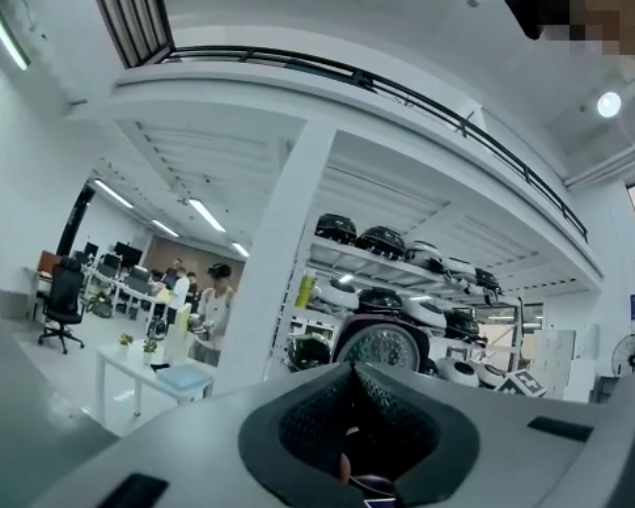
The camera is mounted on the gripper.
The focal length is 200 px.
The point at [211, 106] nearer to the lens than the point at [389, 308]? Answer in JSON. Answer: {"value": false}
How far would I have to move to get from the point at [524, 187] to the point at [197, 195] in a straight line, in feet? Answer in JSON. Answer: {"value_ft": 16}
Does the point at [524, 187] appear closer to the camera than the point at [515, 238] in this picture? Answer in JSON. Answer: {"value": true}
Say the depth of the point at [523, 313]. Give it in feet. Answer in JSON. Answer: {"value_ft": 4}
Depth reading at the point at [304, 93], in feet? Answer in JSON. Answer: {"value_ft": 4}
